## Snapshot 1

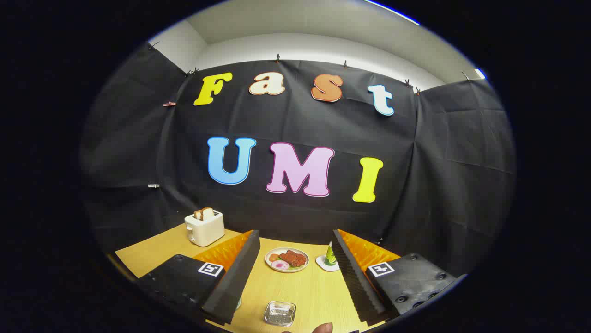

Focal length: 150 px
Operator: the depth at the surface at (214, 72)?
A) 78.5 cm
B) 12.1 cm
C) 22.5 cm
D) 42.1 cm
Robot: A
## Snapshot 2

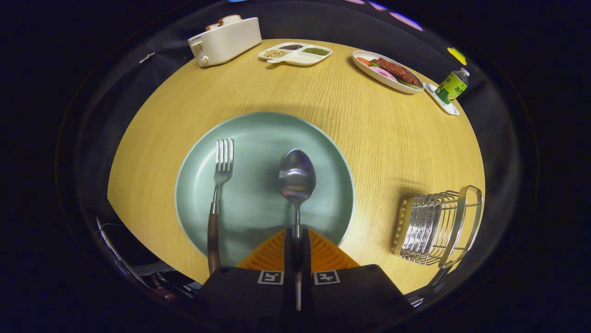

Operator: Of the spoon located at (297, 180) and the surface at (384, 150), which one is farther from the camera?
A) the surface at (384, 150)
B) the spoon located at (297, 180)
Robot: A
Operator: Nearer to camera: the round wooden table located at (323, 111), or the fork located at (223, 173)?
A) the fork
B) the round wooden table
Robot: A
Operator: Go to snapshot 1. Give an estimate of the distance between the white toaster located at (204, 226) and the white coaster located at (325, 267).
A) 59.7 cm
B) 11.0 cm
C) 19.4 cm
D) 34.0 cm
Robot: A
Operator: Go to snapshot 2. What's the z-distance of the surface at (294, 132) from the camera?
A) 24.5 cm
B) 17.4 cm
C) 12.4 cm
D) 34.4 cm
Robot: B
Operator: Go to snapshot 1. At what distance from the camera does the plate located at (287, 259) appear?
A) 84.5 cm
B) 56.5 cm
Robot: B
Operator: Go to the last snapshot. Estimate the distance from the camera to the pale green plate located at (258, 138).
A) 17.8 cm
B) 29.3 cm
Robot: A
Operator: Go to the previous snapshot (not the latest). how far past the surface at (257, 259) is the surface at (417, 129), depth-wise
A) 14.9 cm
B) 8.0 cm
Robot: A
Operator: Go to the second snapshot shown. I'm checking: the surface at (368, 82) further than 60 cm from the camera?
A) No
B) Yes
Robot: A
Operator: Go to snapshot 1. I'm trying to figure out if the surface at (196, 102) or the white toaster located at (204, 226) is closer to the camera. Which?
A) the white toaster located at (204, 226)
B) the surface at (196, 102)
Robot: A
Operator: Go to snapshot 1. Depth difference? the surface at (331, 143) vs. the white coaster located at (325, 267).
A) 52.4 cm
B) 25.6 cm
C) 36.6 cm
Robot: B
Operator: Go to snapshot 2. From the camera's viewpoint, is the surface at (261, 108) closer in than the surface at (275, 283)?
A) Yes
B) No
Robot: B
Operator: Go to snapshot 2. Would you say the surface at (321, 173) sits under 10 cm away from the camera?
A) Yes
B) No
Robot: B
